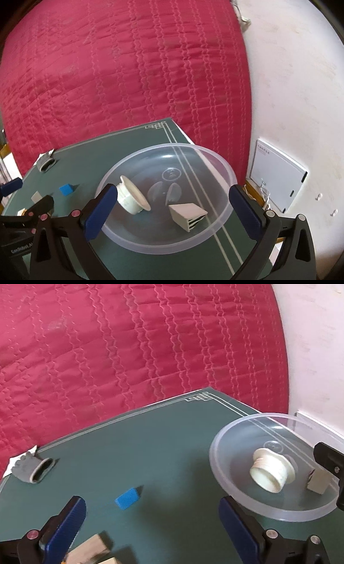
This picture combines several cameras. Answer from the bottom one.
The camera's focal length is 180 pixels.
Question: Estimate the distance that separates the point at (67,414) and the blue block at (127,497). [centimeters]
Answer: About 41.2 centimeters, straight-line.

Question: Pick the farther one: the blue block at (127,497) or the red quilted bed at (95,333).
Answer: The more distant is the red quilted bed.

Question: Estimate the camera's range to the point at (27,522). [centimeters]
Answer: Approximately 19.9 centimeters.

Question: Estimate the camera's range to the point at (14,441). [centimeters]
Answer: Around 43.5 centimeters.

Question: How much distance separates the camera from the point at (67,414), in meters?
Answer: About 0.490 meters from the camera.

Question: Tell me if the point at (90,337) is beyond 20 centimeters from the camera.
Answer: Yes.

